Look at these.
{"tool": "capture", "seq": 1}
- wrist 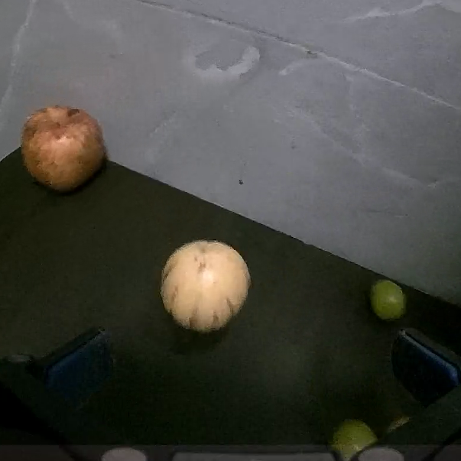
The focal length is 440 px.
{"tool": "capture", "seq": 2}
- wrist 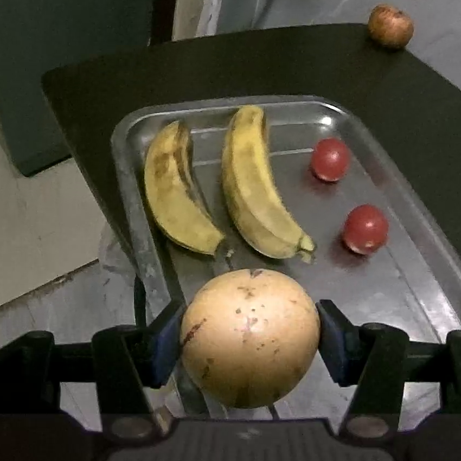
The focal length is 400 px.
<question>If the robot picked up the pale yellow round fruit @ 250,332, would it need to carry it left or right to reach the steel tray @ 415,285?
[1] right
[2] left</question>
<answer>1</answer>
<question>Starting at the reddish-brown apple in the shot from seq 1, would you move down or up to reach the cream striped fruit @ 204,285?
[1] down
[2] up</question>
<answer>1</answer>
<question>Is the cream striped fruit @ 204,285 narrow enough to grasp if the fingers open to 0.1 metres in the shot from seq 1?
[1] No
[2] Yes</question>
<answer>2</answer>
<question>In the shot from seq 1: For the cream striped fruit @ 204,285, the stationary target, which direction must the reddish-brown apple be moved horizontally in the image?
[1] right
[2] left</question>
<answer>1</answer>
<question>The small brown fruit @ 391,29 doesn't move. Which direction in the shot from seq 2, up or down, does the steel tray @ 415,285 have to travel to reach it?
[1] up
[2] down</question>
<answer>1</answer>
